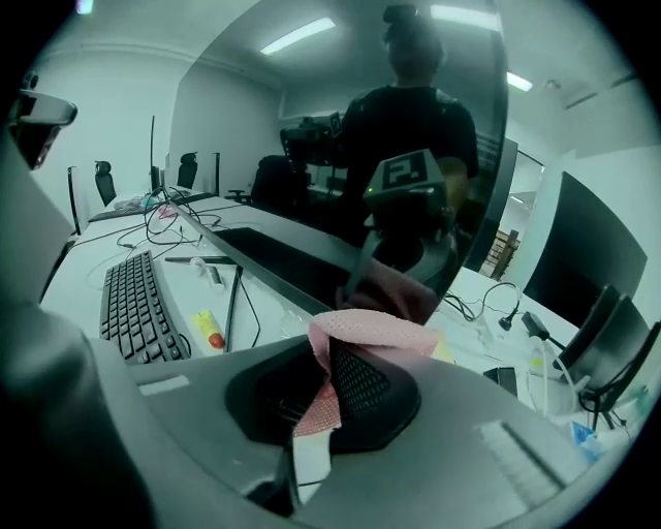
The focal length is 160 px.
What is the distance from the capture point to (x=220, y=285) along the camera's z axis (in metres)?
0.27

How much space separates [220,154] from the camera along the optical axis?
88.44 inches

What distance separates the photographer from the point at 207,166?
2.13 meters

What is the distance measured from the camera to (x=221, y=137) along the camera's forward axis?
2.08m

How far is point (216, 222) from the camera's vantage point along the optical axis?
0.54 meters

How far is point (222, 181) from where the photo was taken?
2.58m

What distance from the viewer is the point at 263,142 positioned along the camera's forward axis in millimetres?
2882

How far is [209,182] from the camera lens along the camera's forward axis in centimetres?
232.0

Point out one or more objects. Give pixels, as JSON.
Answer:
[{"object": "pink cloth", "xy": [378, 331]}]
